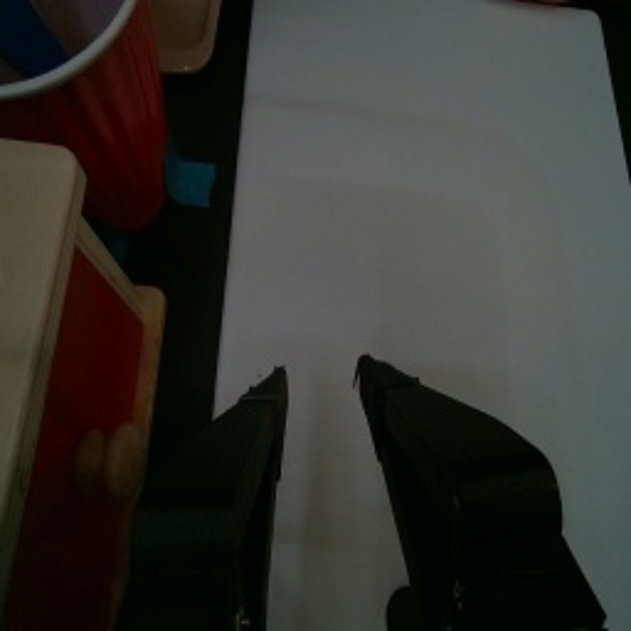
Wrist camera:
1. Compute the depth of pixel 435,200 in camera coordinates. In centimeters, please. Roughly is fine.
23cm
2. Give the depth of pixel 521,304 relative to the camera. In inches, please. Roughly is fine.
9in
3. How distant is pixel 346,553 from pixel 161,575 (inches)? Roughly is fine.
5in
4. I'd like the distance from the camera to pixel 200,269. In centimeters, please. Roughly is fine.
21cm
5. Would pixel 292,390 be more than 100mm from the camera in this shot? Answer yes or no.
Yes
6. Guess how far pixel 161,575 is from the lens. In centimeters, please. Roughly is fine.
7cm
